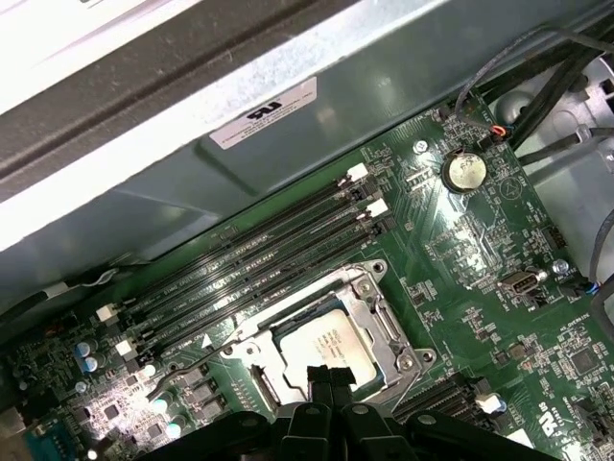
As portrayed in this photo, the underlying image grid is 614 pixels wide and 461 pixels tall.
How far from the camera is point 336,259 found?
0.679ft

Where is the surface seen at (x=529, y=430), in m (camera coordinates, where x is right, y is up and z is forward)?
(0.122, -0.107, 0.206)

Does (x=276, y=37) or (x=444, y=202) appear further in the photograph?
(x=444, y=202)

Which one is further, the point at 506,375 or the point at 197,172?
the point at 506,375

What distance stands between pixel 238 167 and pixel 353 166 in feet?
0.24

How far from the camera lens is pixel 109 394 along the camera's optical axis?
210 millimetres

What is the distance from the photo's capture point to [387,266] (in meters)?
0.21

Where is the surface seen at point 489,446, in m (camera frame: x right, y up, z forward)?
(0.045, -0.051, 0.091)

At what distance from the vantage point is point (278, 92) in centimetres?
6.1

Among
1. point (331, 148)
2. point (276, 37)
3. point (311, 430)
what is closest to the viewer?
point (276, 37)

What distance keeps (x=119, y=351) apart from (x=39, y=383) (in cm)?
6.2

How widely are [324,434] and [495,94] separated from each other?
0.21 meters

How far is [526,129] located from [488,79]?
0.119ft

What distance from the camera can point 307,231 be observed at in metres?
0.21

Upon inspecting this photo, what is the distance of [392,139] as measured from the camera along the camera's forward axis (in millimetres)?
208

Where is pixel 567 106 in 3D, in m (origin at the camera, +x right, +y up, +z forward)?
(0.157, 0.077, 0.225)

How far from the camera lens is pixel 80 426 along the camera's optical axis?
21.0 centimetres

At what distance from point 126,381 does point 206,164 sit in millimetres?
159

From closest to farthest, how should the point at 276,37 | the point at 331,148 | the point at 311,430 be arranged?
the point at 276,37
the point at 311,430
the point at 331,148

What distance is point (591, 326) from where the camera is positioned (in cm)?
20.6

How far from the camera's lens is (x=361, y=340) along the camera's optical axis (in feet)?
0.66

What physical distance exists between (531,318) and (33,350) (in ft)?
0.91

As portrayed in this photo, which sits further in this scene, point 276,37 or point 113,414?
point 113,414
